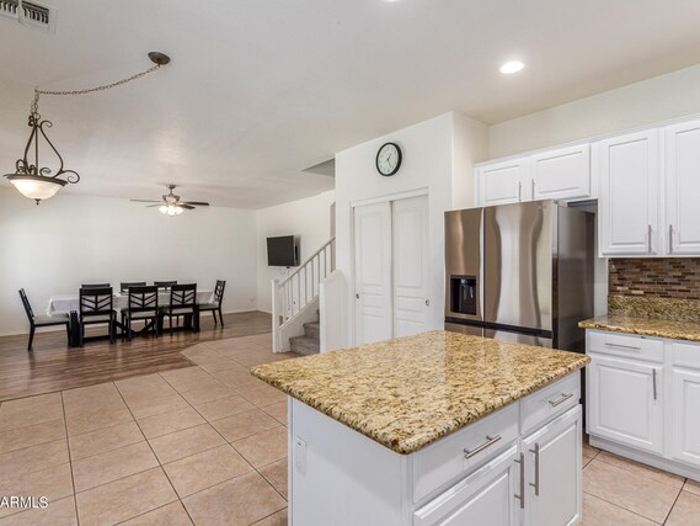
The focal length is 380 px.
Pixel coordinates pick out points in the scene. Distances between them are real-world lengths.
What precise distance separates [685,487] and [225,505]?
2721 mm

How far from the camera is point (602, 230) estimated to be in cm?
276

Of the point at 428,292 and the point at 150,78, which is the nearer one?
the point at 150,78

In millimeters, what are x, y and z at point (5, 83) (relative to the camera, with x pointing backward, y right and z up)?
(-2862, -2567, 1340)

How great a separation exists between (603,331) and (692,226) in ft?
2.83

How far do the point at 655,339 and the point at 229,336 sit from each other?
20.0 ft

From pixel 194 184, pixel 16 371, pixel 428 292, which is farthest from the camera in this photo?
pixel 194 184

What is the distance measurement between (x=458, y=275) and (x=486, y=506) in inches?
82.0

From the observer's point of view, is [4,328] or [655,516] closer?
[655,516]

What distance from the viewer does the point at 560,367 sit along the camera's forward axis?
158 centimetres

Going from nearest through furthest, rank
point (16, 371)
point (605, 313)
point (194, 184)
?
1. point (605, 313)
2. point (16, 371)
3. point (194, 184)

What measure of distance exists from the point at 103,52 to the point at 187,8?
2.69 feet

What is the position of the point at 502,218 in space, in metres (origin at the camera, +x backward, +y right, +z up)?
(-2.87, 1.17, 0.34)

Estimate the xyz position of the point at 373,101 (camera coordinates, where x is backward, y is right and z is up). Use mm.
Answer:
(-3220, 202, 1373)

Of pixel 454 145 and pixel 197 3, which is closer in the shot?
pixel 197 3

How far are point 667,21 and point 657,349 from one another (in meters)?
1.94

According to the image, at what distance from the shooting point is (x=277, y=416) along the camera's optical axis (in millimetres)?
3358

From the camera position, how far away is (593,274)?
3.06 m

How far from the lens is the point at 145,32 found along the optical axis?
2.24 meters

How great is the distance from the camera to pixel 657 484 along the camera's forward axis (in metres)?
2.27

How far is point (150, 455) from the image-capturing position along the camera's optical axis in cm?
273

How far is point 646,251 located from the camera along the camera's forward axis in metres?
2.56

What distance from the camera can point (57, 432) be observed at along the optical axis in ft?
10.1
